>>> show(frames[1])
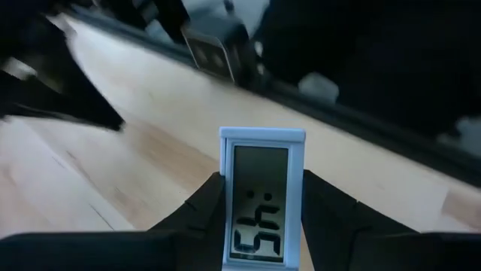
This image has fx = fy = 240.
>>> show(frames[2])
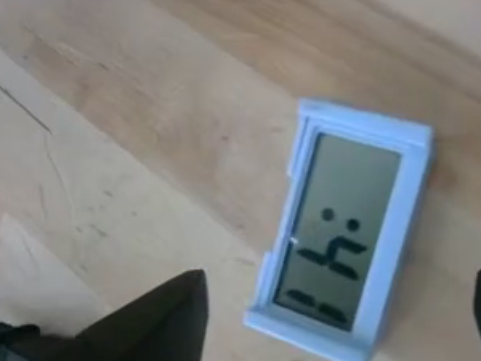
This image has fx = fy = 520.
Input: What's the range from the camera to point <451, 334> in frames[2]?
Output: approximately 12.6 cm
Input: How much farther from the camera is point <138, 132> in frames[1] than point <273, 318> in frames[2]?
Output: 8.6 cm
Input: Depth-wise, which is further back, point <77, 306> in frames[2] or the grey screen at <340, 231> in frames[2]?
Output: point <77, 306> in frames[2]
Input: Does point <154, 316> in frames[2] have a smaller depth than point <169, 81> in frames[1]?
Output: yes
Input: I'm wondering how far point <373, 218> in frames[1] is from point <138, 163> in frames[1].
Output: approximately 18.8 cm
